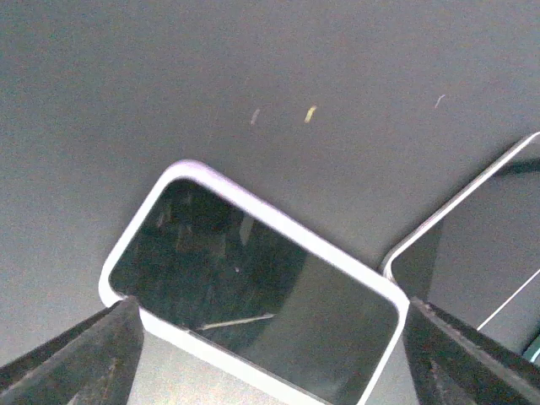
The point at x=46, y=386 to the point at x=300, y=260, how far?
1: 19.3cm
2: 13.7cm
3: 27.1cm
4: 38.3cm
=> 2
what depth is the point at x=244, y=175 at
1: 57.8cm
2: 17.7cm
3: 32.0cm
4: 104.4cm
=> 2
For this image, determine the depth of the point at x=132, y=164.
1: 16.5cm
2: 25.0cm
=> 1
